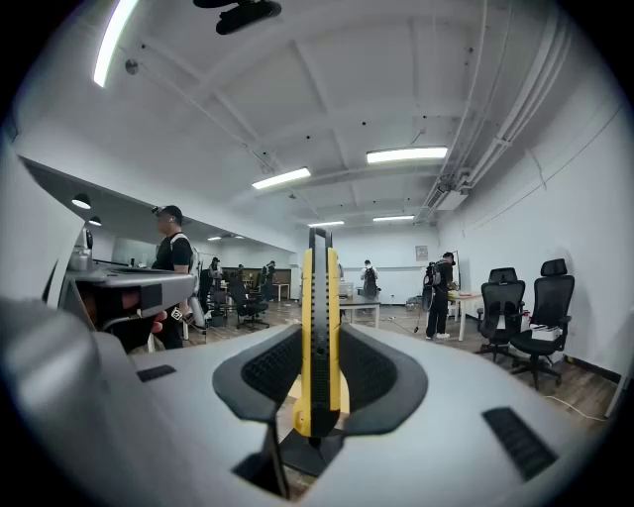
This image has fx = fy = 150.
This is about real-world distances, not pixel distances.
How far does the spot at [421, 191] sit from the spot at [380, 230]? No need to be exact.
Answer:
2.1 m
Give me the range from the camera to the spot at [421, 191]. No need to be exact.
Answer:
3.5 m
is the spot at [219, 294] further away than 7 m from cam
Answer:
No
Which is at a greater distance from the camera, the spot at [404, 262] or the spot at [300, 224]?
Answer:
The spot at [300, 224]
